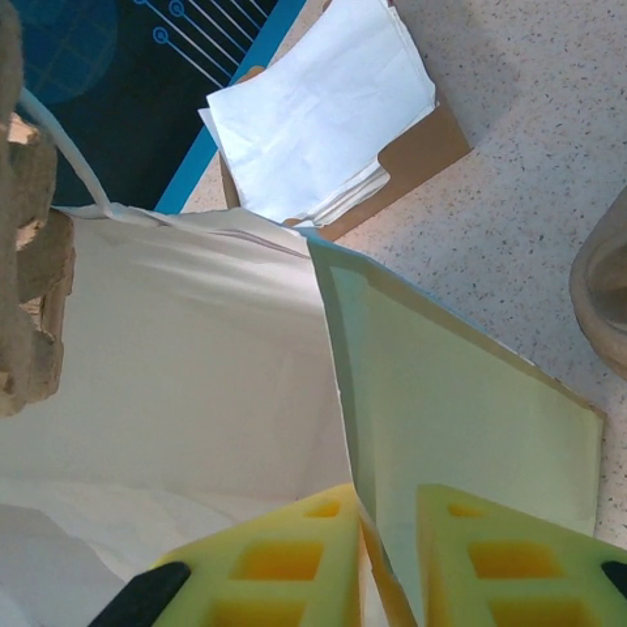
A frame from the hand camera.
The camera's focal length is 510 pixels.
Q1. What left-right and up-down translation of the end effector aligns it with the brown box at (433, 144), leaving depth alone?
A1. It needs 3.4cm to the right and 1.8cm up.

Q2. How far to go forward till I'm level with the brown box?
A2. About 34.6cm along the axis.

